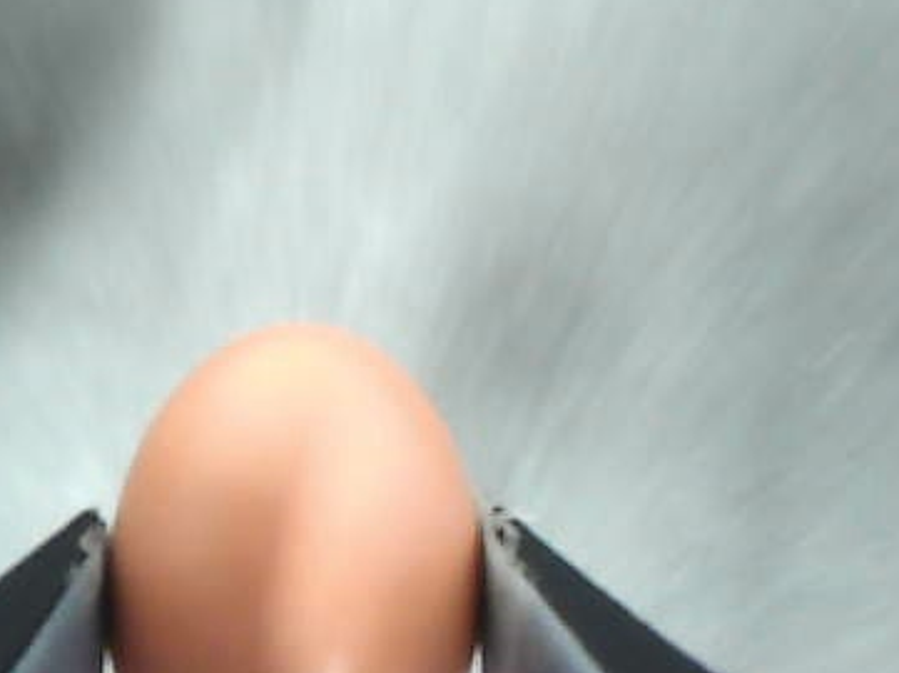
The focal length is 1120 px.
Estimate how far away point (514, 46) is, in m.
0.242
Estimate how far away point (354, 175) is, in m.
0.239
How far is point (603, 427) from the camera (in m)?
0.230
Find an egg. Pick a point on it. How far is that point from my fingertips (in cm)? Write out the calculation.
Where the fingertips would meet: at (307, 539), depth ≈ 13.4 cm
Egg: at (297, 539), depth ≈ 11.1 cm
Ahead = object depth - fingertip depth = 11.1 - 13.4 = -2.3 cm
Right of the fingertips ≈ -0.1 cm
Down from the fingertips ≈ -0.4 cm
Straight-line distance = √(ahead² + right² + down²) = √((-2.3)² + (-0.1)² + (-0.4)²) = 2.3 cm
